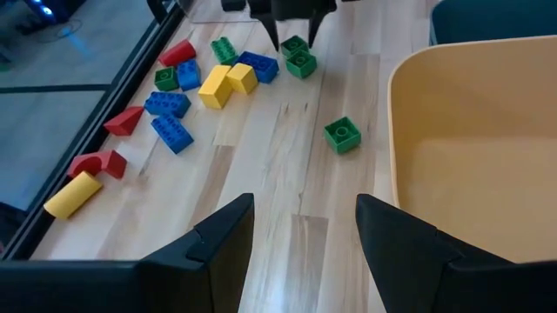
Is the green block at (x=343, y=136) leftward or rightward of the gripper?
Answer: right
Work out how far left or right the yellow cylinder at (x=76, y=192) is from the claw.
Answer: left by 27.3 cm
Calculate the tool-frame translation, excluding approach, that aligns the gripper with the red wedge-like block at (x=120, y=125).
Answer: left by 24.8 cm, down by 3.9 cm
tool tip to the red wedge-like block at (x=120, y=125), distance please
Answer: 39.7 cm
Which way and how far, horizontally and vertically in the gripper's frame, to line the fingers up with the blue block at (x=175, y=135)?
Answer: left by 15.4 cm, down by 4.4 cm
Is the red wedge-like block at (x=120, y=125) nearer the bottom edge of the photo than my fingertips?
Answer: no
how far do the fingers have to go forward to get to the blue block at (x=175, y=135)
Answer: 27.1 cm
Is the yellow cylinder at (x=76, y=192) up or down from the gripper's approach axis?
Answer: down
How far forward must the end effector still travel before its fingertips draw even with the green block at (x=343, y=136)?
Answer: 21.3 cm
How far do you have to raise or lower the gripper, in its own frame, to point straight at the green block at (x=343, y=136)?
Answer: down by 2.9 cm
